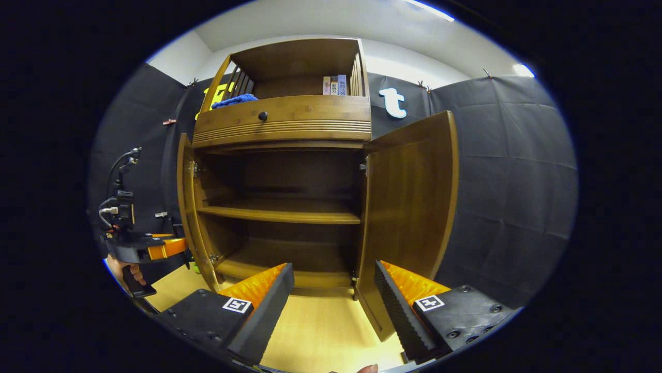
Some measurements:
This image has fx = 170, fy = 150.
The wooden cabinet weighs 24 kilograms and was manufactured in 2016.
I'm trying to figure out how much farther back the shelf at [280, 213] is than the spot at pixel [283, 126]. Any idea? 0.10 metres
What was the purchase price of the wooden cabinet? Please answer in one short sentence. The price of the cabinet cannot be determined from the photo.
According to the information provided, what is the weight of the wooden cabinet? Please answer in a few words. 24 kilograms
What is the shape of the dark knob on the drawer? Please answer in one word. Round
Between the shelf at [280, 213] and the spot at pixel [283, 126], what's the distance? 0.29 metres
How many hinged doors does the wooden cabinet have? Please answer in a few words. Two doors
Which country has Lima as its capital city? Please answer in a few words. Peru
